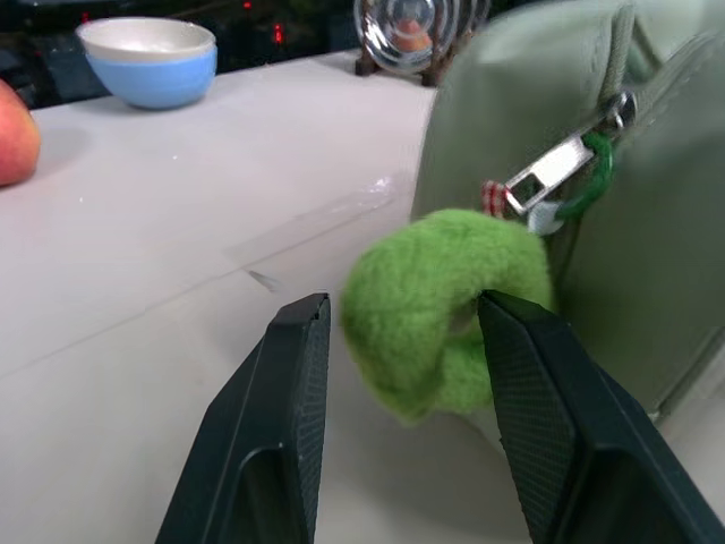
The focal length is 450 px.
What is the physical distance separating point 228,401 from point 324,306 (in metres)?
0.040

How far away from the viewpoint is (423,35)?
57.5 centimetres

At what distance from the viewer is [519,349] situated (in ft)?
0.262

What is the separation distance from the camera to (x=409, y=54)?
0.592 m

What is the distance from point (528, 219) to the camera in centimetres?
10.6

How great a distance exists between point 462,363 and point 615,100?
0.069 metres

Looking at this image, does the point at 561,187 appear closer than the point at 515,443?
No

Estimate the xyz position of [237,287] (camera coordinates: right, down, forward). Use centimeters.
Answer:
(-7.3, 0.8, 26.3)

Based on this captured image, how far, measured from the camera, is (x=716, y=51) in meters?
0.093

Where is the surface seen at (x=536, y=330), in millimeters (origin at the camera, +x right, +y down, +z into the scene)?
(31, 10, 78)

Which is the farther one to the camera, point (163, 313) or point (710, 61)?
point (163, 313)

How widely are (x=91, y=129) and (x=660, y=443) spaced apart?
0.522 m

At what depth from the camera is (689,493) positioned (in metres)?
0.056

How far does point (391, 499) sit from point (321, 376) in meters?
0.094

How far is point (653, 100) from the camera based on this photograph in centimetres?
9.6

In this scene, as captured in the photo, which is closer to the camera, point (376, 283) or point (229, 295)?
point (376, 283)

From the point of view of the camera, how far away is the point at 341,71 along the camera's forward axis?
0.637 m

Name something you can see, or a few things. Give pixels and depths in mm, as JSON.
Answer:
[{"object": "green plush keychain", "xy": [448, 312], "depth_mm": 92}]
